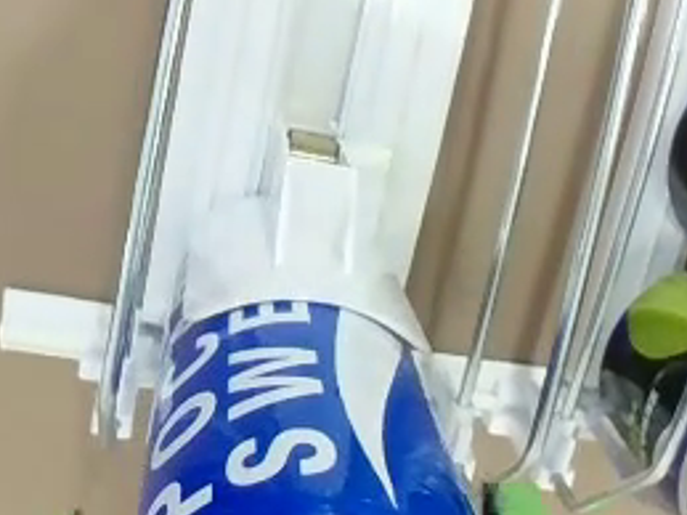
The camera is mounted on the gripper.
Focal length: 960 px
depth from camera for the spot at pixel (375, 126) The depth is 9.0 in.
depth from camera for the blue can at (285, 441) The depth is 4.8 in.
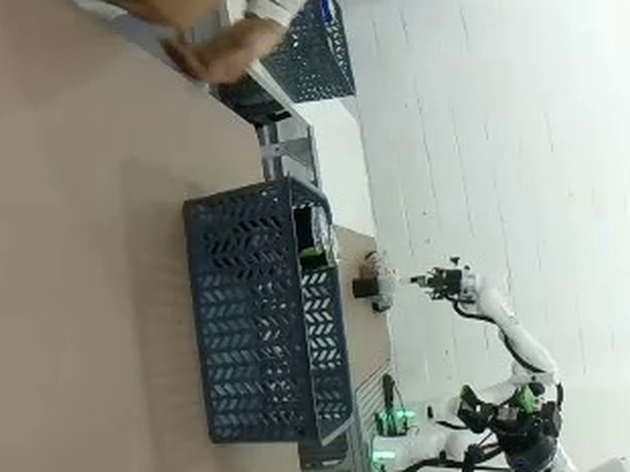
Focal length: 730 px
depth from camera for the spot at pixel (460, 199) The depth is 164.5 in.
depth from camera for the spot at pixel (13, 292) The depth is 18.7 in.
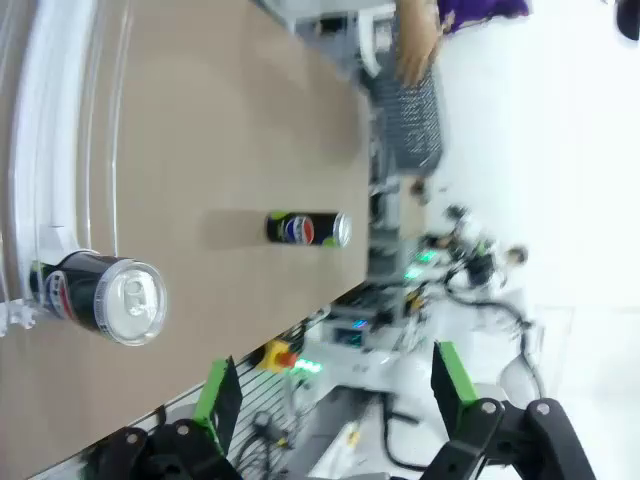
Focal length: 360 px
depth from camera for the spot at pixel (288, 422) The depth is 38.8 in.
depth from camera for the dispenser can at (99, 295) The depth is 7.4 in.
